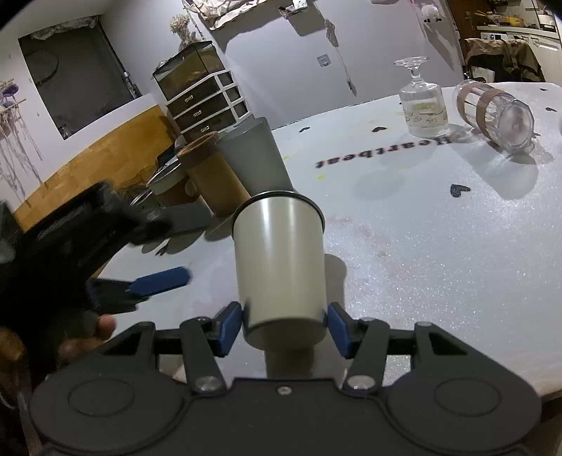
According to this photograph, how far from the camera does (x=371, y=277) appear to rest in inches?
7.97

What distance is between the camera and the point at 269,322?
11.9cm

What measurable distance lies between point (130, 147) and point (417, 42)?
1.522 m

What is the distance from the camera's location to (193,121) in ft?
3.771

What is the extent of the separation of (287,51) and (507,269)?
4.209 ft

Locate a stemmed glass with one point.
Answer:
(422, 102)

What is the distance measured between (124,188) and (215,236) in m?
1.065

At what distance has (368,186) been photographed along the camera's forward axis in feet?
0.984

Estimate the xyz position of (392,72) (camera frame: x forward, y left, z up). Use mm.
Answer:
(949, -491, 794)

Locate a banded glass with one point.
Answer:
(495, 112)

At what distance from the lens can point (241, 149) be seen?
306 millimetres

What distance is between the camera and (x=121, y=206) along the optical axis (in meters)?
0.105

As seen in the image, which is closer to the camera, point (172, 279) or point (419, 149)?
point (172, 279)

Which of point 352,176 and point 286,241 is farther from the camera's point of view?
point 352,176

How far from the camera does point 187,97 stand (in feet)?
3.481

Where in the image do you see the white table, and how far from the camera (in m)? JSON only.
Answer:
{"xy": [439, 263], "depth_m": 0.180}

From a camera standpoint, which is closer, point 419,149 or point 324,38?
point 419,149

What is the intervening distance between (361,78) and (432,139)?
942 mm

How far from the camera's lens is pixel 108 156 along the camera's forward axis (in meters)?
1.037

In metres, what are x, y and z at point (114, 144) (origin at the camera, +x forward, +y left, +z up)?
(1.067, 0.892, 0.514)
